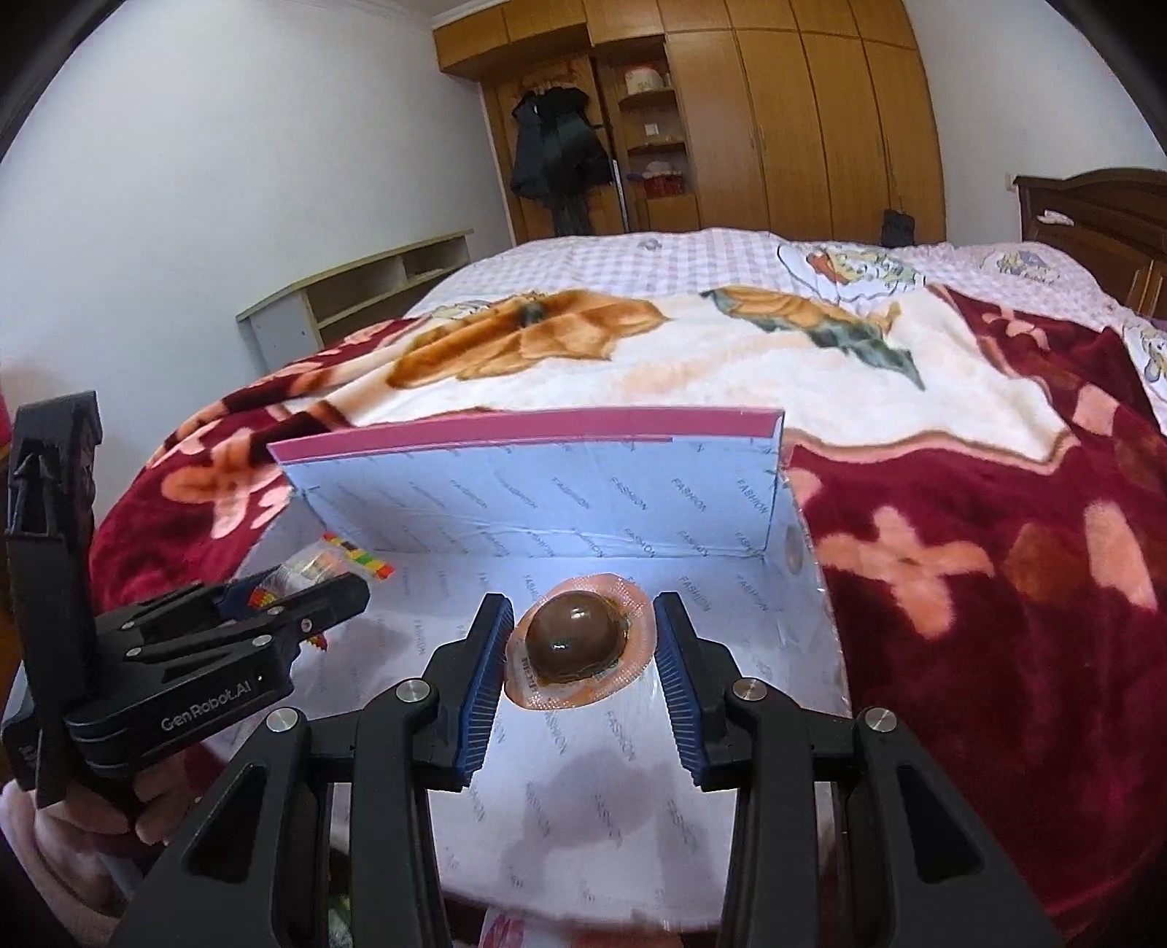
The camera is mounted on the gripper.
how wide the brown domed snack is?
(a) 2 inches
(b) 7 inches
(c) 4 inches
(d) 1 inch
d
